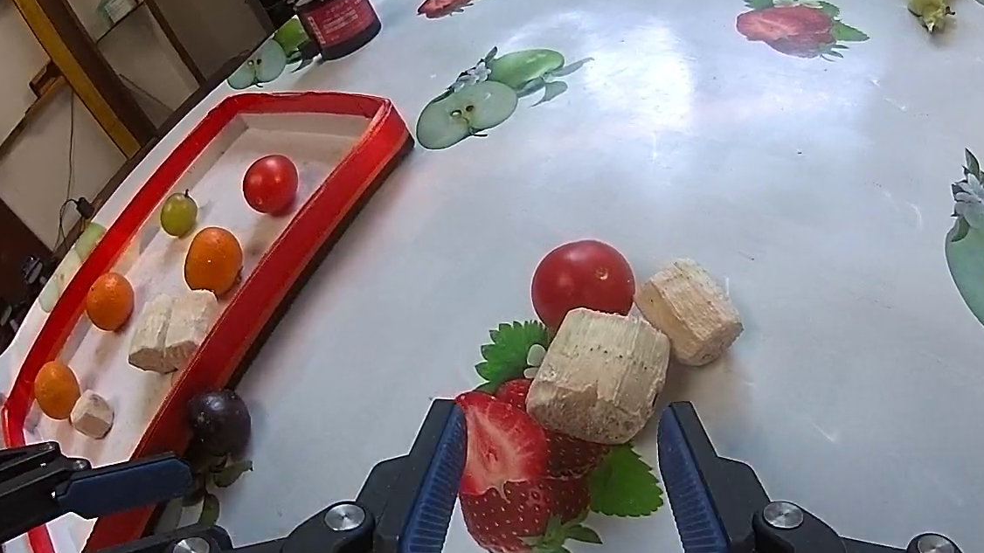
[request] how wide the beige chunk at x=599, y=377 is? Use cm. Just the number.
[reply] 3
[request] From where the camera stands, is the beige chunk at x=599, y=377 or the red tomato at x=580, y=275 closer?
[reply] beige chunk
